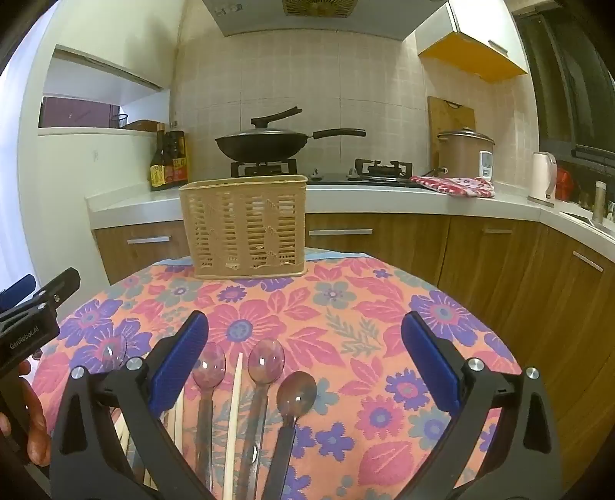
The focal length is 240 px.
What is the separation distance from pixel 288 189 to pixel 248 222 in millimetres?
73

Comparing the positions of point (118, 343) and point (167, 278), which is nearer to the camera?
point (118, 343)

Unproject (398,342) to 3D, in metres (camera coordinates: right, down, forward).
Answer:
(0.099, 0.099, 0.227)

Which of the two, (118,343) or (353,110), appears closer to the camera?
(118,343)

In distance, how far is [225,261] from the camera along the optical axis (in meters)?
0.344

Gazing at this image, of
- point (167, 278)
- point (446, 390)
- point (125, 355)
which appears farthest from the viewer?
point (167, 278)

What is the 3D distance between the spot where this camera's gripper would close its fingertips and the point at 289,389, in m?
0.097

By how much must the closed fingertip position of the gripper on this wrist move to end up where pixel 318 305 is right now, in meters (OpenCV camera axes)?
(0.014, 0.033, 0.166)

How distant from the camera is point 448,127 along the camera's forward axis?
36.50 inches

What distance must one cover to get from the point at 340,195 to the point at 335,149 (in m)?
0.627

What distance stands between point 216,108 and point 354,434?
1.190 m

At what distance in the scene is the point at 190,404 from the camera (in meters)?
0.153

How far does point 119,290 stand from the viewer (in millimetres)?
300

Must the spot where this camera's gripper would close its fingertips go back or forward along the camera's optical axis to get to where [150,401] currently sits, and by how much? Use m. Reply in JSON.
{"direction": "back", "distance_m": 0.080}

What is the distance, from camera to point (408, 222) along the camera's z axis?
524mm

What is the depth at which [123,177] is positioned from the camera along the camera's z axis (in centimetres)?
61.5

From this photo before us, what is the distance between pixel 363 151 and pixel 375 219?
637 millimetres

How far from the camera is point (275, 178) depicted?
0.357m

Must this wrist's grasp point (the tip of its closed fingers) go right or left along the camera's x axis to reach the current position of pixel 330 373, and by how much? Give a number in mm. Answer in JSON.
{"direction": "right", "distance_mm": 21}

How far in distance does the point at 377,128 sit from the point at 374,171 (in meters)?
0.389

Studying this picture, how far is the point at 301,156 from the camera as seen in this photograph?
3.308ft

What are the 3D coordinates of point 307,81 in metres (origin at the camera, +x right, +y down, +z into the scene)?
(0.004, -0.766, 0.878)

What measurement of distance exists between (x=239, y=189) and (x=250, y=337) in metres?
0.188

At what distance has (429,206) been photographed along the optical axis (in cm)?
49.8

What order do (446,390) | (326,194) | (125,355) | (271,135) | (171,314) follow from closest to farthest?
(446,390), (125,355), (171,314), (326,194), (271,135)

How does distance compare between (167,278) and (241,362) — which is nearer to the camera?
(241,362)

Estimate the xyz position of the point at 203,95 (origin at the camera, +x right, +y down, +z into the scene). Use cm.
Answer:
(-48.6, -73.2, 86.3)
